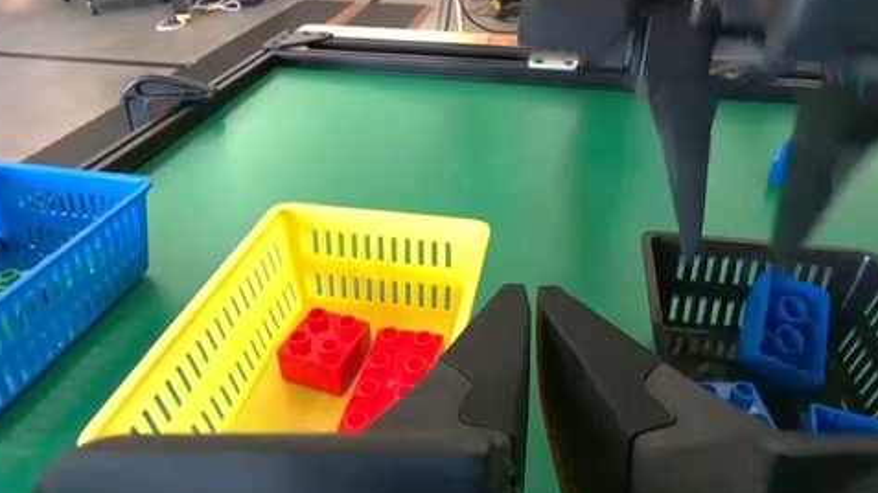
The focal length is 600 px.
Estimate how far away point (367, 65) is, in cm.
64.9
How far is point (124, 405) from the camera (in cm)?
20.7
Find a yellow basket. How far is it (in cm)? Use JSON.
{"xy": [376, 265], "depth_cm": 31.3}
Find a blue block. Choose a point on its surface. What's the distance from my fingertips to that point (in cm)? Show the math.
Where the fingertips would meet: at (533, 311), depth ≈ 11.0 cm
Blue block: at (786, 313), depth ≈ 28.1 cm
Ahead = object depth - fingertip depth = 28.1 - 11.0 = 17.1 cm
Right of the fingertips ≈ 13.6 cm
Down from the fingertips ≈ 3.1 cm
Total distance = √(ahead² + right² + down²) = √(17.1² + 13.6² + 3.1²) = 22.1 cm
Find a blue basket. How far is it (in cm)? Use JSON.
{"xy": [50, 221], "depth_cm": 35.9}
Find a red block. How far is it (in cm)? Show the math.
Position in the image: (323, 348)
Edges: (310, 388), (335, 314)
Span in the image = √((335 - 310)² + (388 - 314)²) = 78 px
Actual span ≈ 3.6 cm
Distance = focal length × actual span / span in the image = 600 × 3.6 / 78 = 27.7 cm
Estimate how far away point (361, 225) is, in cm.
30.5
